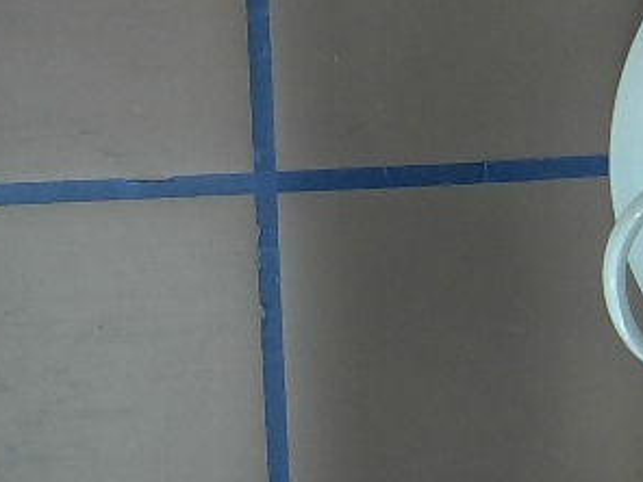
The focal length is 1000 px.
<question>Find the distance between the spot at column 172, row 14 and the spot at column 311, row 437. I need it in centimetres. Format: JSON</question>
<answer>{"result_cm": 20.4}</answer>
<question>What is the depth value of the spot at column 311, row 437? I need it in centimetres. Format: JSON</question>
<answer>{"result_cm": 47.5}</answer>
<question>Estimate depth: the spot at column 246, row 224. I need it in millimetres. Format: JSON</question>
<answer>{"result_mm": 452}</answer>
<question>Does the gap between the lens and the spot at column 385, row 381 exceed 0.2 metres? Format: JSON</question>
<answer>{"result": true}</answer>
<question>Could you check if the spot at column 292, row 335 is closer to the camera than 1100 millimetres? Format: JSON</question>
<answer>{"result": true}</answer>
